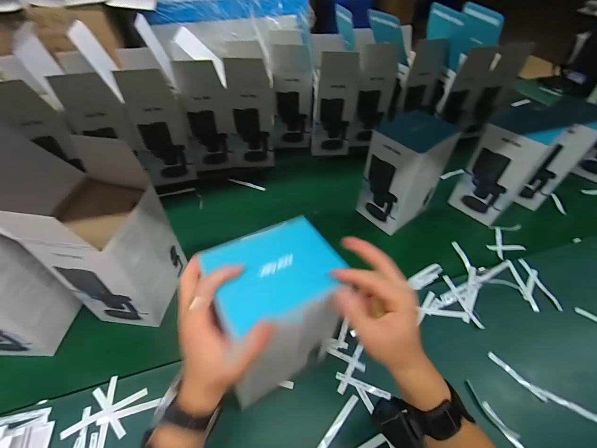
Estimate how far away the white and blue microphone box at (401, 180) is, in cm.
67.0
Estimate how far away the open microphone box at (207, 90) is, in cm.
78.3
